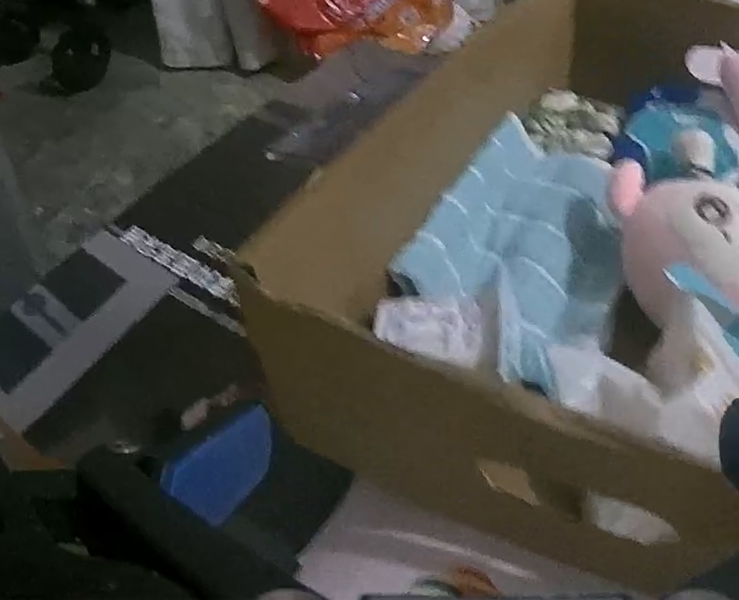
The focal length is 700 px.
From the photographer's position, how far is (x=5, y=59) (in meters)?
1.89

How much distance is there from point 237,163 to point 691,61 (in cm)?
38.8

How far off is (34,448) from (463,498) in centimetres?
28.5

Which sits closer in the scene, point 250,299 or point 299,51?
point 250,299

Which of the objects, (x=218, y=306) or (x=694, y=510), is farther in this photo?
(x=218, y=306)

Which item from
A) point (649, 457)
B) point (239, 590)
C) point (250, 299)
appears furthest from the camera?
point (250, 299)

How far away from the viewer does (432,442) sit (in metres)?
0.27

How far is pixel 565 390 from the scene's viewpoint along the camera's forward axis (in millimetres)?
298

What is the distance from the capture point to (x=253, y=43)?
5.153ft

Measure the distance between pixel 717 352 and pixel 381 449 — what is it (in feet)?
0.49

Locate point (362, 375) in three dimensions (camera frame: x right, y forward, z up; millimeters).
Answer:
(-3, 264, -29)

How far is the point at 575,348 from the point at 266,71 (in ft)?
4.86

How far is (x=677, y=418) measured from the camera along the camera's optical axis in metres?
0.26

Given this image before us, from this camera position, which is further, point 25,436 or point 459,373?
point 25,436

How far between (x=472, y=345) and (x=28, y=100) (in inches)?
71.89

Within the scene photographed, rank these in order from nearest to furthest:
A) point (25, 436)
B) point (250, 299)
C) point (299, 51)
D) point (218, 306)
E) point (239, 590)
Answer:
point (239, 590)
point (250, 299)
point (25, 436)
point (218, 306)
point (299, 51)

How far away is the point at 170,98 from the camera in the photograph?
162.0 centimetres

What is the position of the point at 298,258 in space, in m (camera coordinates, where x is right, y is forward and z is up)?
(-0.030, 0.293, 0.017)

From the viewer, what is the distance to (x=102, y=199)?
4.467 ft

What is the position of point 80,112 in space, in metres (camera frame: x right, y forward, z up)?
(-0.751, 1.637, 0.455)

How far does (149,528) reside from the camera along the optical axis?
0.08 metres

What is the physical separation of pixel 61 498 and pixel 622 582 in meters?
0.26

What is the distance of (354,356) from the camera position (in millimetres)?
258
